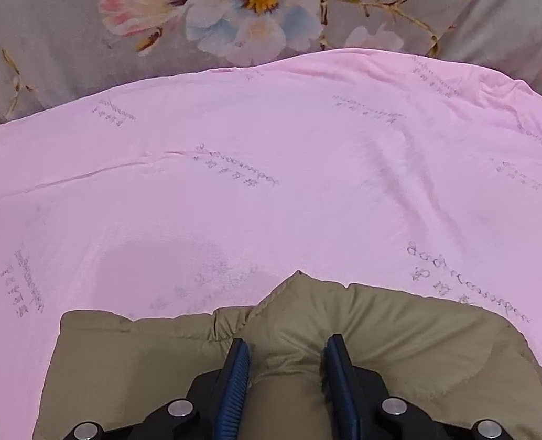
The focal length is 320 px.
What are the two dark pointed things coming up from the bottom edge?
They are the fingers of the gripper.
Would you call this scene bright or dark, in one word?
Bright
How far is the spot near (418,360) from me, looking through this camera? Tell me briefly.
114mm or so.
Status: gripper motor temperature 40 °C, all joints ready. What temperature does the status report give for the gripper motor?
The gripper motor is reported at 40 °C.
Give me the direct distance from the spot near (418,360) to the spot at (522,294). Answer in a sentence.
They're about 138mm apart.
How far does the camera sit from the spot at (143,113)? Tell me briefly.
385mm, roughly.
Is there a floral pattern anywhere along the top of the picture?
Yes, there are printed flowers along the top.
